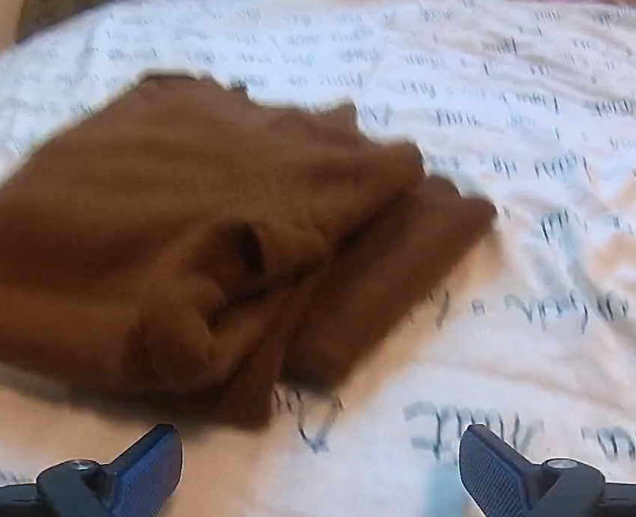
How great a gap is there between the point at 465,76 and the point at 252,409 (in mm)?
324

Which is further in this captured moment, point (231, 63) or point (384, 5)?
point (384, 5)

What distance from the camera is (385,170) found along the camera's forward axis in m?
0.251

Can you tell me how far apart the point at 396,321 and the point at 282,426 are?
5.8 cm

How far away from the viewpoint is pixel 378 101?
1.186ft

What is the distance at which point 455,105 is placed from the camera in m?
0.357

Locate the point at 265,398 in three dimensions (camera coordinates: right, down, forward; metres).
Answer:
(-0.016, 0.042, 0.166)

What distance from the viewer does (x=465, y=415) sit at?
0.533 ft

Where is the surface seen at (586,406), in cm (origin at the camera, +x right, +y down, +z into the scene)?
(8.7, 4.6, 16.1)

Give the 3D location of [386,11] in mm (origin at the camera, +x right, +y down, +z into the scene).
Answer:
(67, -247, 518)

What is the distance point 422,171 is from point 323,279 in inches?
3.38

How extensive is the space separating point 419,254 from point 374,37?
1.036ft

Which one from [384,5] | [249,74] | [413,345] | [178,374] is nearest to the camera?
[178,374]

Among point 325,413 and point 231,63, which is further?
point 231,63

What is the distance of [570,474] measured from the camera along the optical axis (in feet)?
0.274

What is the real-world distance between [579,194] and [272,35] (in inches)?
12.72

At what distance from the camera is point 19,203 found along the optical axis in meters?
0.195

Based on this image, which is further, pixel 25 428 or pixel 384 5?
pixel 384 5

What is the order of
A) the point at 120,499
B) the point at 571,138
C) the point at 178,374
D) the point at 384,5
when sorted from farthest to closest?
the point at 384,5 > the point at 571,138 > the point at 178,374 > the point at 120,499

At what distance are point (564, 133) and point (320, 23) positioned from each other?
0.909 ft

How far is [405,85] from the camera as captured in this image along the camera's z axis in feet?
1.252

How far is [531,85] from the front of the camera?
38.5cm

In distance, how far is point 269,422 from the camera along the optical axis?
0.163 metres
